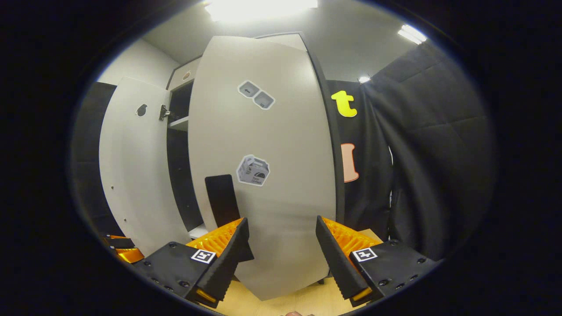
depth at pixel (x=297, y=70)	0.26 metres.
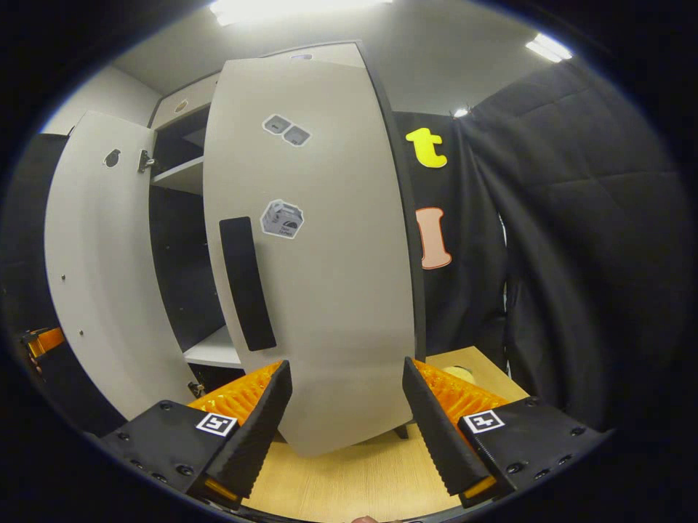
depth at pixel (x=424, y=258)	1.01 metres.
